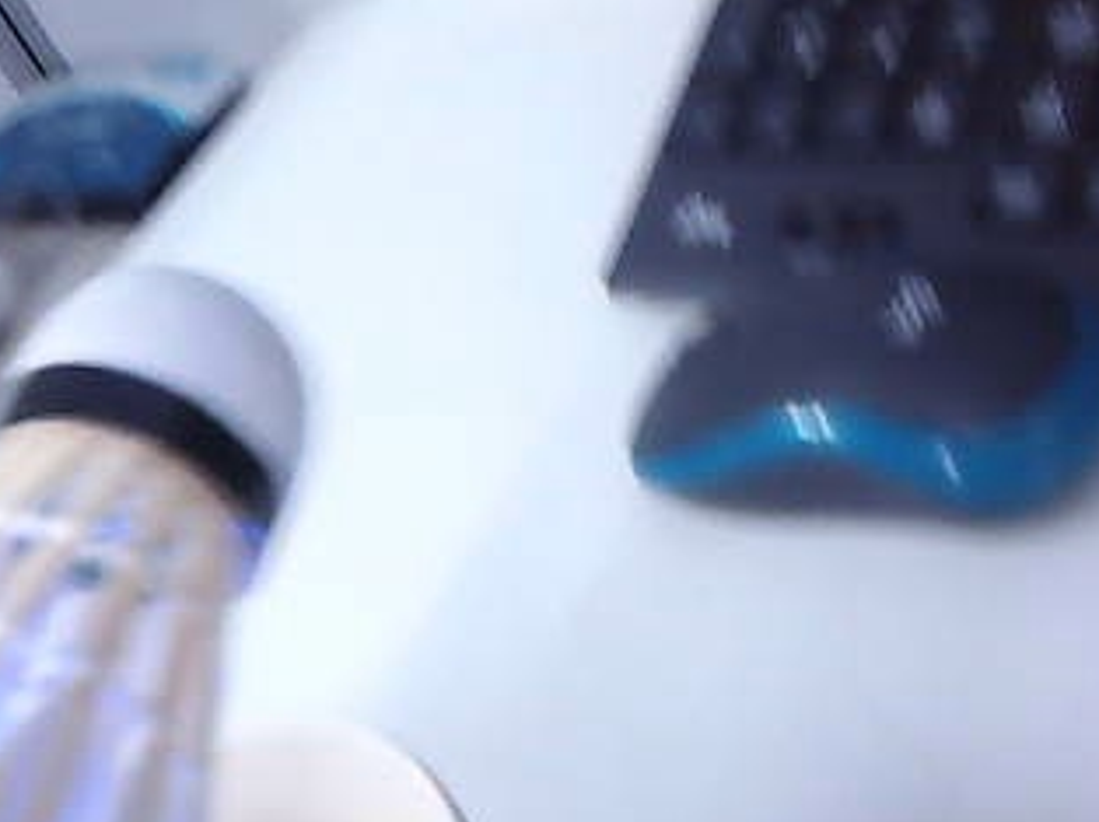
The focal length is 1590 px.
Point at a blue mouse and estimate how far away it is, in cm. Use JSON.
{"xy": [939, 397], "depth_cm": 28.9}
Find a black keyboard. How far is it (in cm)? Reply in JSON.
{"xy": [1079, 29], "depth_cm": 32.9}
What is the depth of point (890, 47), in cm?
35.6
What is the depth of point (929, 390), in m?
0.290
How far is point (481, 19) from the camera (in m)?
0.540
